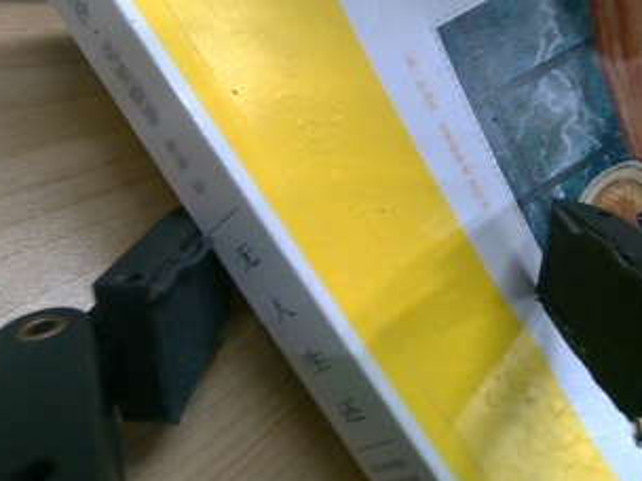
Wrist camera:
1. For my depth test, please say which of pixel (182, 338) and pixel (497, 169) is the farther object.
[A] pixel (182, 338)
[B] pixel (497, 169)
B
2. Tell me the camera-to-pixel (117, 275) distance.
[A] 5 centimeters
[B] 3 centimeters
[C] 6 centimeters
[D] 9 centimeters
C
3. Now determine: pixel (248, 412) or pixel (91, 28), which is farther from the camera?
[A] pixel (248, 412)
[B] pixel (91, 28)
A
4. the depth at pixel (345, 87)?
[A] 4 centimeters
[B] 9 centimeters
B
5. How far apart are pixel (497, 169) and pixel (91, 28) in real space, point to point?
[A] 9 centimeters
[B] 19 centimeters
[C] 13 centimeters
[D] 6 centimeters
A
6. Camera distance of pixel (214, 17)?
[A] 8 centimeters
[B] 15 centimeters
A
